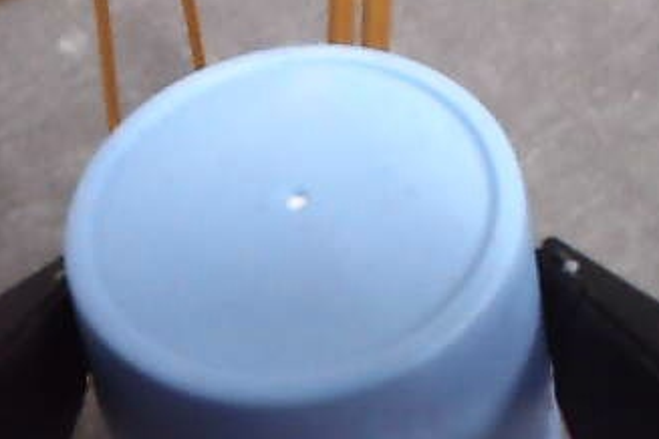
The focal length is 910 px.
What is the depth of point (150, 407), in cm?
9.4
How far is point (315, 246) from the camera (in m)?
0.10
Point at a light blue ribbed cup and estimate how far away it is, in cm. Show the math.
Position in the image: (299, 258)
Endpoints: (90, 356), (537, 293)
Size in pixels = √((537 - 90)² + (356 - 293)²) = 451 px
True size ≈ 5.0 cm
Depth = focal length · true size / size in pixels = 910 · 5.0 / 451 = 10.1 cm
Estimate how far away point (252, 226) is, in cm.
10.1
